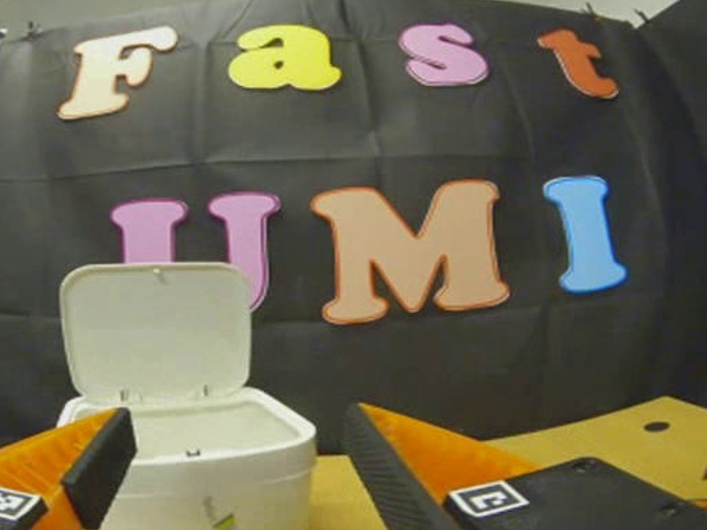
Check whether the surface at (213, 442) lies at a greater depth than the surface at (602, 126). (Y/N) N
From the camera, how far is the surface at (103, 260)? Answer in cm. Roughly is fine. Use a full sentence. From the lens, the surface at (103, 260) is about 70 cm away.
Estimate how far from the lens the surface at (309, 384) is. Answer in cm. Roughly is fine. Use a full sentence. Relative to the camera, the surface at (309, 384) sits at a depth of 75 cm.
